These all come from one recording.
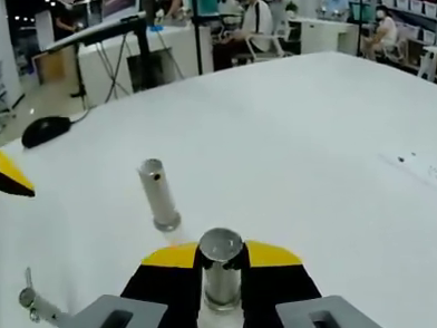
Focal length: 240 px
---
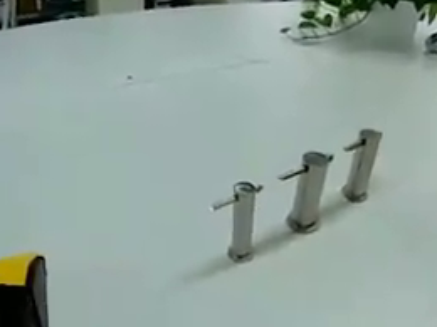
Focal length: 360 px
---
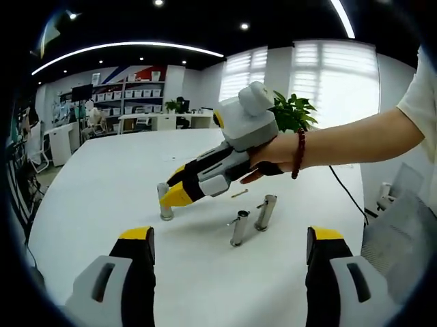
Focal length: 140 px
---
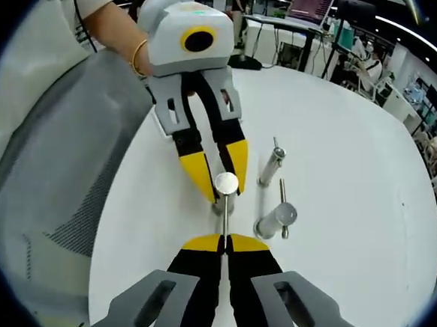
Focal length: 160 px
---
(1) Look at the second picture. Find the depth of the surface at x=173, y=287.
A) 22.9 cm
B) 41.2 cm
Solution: A)
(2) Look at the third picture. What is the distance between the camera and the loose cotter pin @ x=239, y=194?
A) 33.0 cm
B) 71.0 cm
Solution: A)
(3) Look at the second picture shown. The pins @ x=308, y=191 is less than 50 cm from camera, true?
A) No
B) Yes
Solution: B)
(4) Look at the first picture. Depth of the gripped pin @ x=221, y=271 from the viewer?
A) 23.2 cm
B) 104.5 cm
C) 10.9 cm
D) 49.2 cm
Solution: C)
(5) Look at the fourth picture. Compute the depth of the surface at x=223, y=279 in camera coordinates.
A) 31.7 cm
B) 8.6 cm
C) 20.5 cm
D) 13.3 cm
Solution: D)
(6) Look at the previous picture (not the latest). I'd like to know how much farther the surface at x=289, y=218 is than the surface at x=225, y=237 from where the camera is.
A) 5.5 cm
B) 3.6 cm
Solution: A)
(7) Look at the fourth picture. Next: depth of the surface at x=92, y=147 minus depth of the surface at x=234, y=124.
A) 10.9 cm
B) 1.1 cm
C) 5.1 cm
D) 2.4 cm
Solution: C)
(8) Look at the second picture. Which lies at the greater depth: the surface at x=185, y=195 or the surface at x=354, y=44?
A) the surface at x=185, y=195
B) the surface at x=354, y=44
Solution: B)
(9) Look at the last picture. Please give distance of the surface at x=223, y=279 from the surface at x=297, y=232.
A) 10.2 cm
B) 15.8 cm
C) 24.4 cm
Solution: A)
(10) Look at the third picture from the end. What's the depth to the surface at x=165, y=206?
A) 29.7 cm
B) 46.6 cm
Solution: A)
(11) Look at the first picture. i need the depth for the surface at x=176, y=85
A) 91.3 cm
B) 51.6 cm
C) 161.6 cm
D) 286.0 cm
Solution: B)
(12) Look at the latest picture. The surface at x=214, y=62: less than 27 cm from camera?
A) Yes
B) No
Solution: A)
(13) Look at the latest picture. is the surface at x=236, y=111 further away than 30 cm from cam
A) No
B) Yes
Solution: A)
